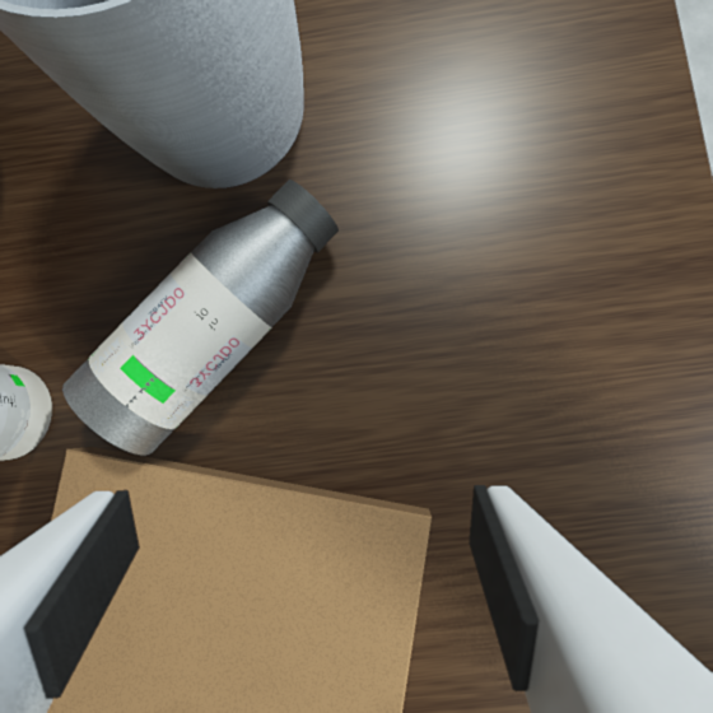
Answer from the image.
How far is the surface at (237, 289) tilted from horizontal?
25 degrees
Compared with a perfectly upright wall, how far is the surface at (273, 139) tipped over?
7 degrees
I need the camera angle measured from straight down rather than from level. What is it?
8 degrees
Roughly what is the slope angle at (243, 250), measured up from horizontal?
21 degrees
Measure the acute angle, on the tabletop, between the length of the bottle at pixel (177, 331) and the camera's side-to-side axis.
46 degrees
